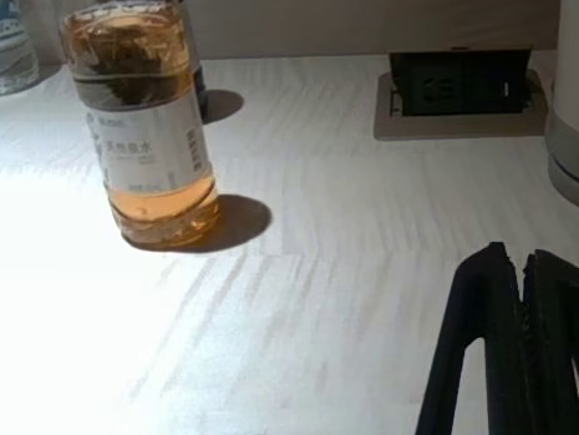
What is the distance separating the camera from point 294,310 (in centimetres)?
44.6

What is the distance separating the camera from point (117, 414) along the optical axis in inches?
15.56

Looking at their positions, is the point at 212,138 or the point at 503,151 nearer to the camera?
the point at 503,151

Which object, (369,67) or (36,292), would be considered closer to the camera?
(36,292)

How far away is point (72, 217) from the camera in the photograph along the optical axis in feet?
1.850

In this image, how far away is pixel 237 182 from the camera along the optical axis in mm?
579

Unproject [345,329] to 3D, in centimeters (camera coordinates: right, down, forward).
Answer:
(3.0, 5.9, 42.7)

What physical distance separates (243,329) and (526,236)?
17.8 cm

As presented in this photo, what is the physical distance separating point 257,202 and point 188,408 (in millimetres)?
190

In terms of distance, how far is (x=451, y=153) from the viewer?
58.0cm

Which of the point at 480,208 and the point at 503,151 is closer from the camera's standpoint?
the point at 480,208

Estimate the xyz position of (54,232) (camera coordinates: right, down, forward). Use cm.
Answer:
(-14.2, 1.1, 55.0)

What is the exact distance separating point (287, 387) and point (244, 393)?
20 mm

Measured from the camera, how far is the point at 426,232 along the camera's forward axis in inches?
19.52

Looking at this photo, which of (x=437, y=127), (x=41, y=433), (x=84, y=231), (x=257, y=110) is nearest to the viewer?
(x=41, y=433)

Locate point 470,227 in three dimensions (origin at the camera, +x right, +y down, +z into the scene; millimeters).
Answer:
(112, 5, 495)

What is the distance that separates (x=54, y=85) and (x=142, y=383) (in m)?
0.428

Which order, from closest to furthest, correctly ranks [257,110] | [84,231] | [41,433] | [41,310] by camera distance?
[41,433] < [41,310] < [84,231] < [257,110]

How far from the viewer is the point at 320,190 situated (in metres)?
0.556

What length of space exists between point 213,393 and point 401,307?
0.357 ft

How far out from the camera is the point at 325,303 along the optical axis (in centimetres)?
44.9

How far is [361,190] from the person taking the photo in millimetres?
549

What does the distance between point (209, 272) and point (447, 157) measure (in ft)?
0.634
